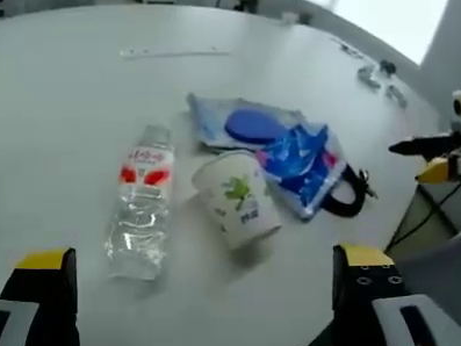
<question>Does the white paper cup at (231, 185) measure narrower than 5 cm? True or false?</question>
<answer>False</answer>
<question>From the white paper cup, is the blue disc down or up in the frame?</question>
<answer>Up</answer>
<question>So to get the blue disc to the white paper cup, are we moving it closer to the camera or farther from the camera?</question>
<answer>Closer</answer>
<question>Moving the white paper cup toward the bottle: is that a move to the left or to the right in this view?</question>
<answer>Left</answer>
